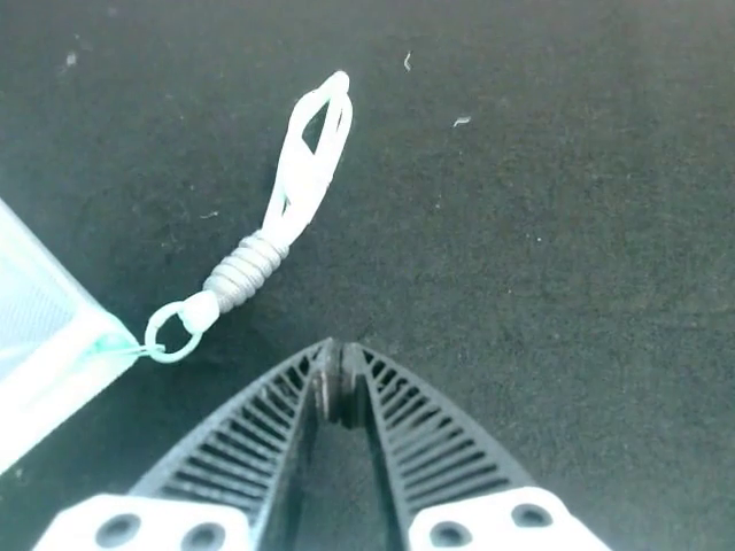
Query: Hey, which is nearer the camera, the spot at [401, 70] or the spot at [80, 498]?
Result: spot at [80, 498]
Query: I want to know how far the spot at [476, 452] is from the camera. (in centimeters) Number only.
Result: 9.2
Query: So which is further, the spot at [544, 332] or the spot at [192, 140]?
Result: spot at [192, 140]
Query: Work out how far the spot at [693, 53] is from the camera's viewpoint. (in centimeters) Number only.
Result: 28.7
Query: Range to the spot at [111, 55] (centimeters)? Number only.
Result: 29.9
Query: Work out how far the spot at [476, 452] is from the spot at [401, 70]. (in centimeters) Number only.
Result: 23.9
